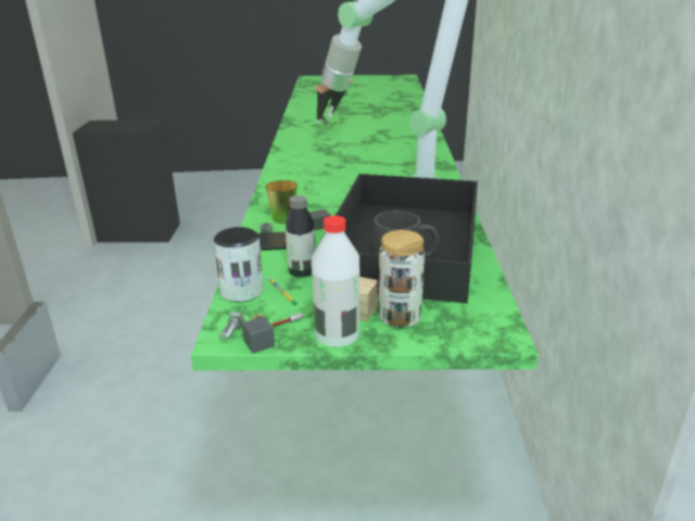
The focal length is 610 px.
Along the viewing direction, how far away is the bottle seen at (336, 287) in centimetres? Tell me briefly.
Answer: 86 centimetres from the camera.
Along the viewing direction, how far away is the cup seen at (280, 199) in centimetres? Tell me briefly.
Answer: 127 centimetres from the camera.
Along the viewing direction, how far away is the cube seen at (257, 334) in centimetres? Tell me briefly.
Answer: 89 centimetres from the camera.
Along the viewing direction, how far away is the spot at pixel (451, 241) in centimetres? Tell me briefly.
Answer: 121 centimetres from the camera.
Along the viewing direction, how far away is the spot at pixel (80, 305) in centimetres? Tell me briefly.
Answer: 255 centimetres from the camera.
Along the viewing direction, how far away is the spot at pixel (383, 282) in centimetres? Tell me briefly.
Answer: 93 centimetres from the camera.
